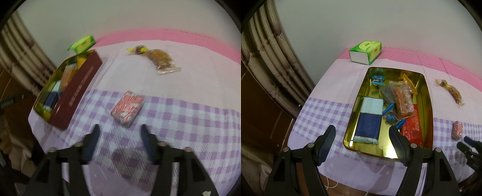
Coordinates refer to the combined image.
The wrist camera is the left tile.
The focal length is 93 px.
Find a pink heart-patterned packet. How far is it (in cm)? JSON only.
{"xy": [128, 110], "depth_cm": 13.2}
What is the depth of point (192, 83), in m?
0.143
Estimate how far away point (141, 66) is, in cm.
20.9
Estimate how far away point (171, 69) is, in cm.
17.3
